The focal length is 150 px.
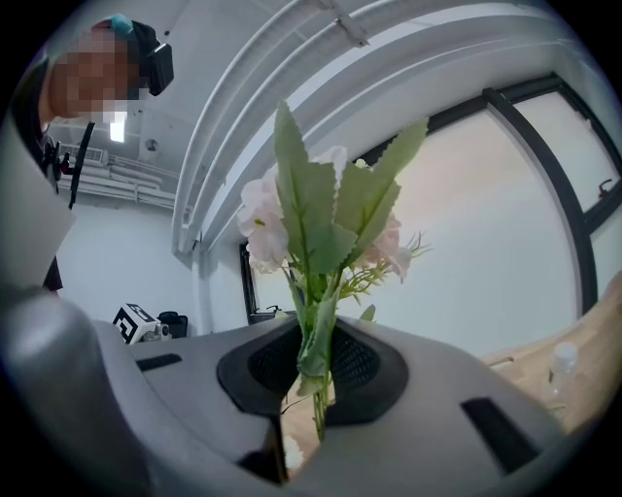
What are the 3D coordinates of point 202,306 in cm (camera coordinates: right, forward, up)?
(-155.0, 169.7, -85.9)

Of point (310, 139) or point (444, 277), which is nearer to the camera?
point (444, 277)

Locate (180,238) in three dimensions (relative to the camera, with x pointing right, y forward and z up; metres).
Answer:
(-1.811, 1.607, 0.097)

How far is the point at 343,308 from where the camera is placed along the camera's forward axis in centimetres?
89.9

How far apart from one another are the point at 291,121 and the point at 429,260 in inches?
32.08

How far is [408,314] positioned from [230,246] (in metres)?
1.88

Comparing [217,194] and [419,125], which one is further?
[217,194]

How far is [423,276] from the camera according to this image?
0.63 meters

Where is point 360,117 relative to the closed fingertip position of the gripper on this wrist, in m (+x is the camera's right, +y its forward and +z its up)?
(0.240, 0.463, 0.682)

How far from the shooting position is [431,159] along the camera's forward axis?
610 mm

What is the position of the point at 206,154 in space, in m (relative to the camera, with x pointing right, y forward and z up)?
(-1.537, 1.651, 1.314)

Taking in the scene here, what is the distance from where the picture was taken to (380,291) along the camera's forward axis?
2.498ft

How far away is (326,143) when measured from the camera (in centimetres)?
69.7

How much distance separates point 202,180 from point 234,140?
1.96 metres

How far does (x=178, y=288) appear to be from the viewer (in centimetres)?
176.8

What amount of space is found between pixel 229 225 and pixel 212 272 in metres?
0.85

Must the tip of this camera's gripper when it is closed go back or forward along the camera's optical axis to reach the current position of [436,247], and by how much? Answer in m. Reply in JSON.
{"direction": "forward", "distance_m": 0.488}

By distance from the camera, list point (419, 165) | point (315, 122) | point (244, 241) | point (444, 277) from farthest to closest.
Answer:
point (244, 241) → point (315, 122) → point (419, 165) → point (444, 277)

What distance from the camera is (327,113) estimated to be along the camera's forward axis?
68.2cm

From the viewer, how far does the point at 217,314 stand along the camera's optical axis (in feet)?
5.34

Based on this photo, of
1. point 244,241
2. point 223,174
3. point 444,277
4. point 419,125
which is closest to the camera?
point 419,125

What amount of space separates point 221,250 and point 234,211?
56.6 centimetres

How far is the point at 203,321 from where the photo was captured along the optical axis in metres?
1.64

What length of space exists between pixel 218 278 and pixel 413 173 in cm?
208.3

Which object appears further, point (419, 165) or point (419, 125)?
point (419, 165)

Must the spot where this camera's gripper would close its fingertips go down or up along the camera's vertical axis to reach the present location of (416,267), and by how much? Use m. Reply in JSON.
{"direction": "down", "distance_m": 0.059}

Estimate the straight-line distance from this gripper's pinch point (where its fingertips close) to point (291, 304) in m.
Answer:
1.22
